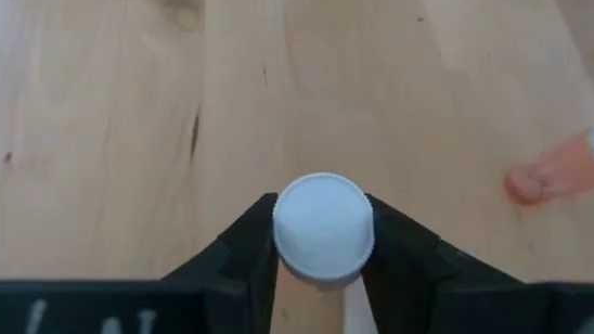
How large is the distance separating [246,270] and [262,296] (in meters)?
0.019

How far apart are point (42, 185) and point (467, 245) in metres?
0.202

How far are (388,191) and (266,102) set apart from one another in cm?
7.8

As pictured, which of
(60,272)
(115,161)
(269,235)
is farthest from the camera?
(115,161)

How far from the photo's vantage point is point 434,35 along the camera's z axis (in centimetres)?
21.9

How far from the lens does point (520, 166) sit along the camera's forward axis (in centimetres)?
18.3

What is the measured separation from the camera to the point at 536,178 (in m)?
0.171

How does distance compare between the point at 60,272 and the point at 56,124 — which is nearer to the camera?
the point at 60,272

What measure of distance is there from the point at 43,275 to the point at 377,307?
0.139m

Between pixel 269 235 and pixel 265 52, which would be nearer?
pixel 269 235

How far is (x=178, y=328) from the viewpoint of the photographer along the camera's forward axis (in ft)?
0.118

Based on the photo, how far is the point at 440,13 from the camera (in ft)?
0.743

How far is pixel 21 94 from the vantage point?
0.172 m

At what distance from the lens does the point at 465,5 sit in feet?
0.761

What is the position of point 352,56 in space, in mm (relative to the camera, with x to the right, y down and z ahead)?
(32, -64, 206)

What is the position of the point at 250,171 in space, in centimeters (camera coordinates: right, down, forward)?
(-2.3, 0.2, 17.3)

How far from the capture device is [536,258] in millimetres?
176
